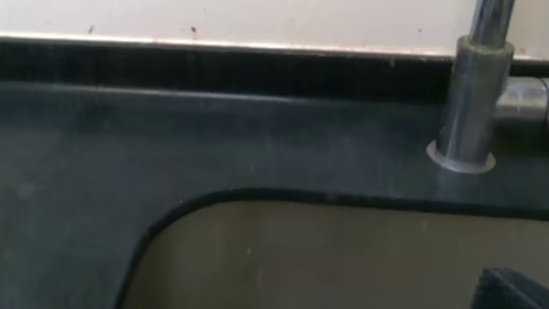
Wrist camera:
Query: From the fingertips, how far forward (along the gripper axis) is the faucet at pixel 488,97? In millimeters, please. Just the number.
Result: 260
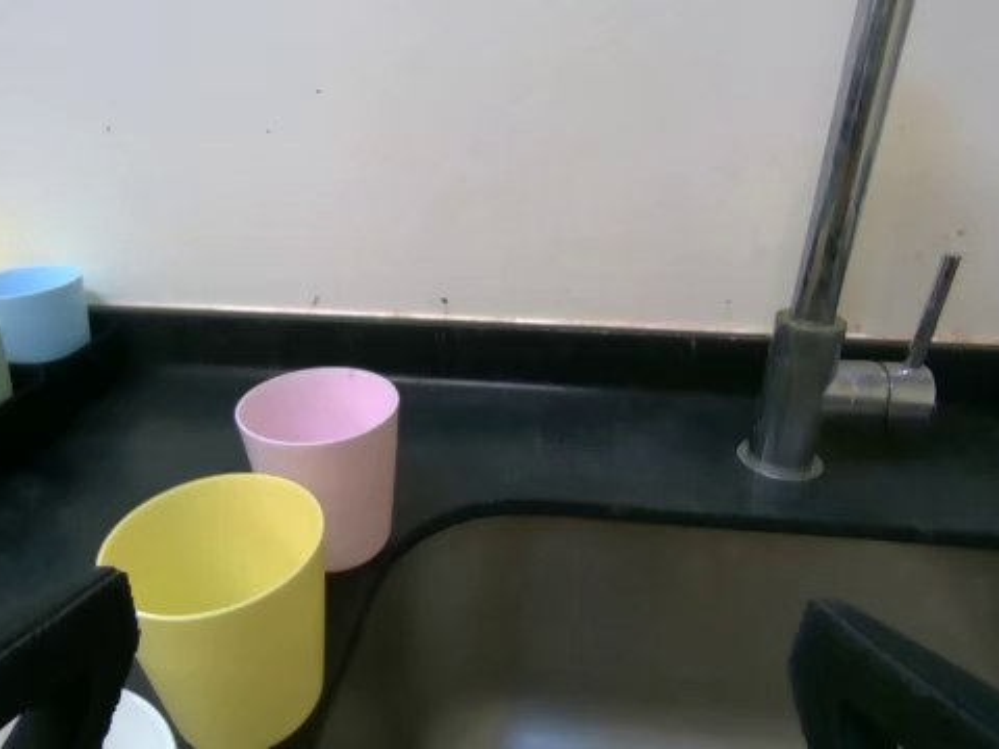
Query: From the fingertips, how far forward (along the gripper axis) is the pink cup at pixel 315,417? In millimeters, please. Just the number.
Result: 228
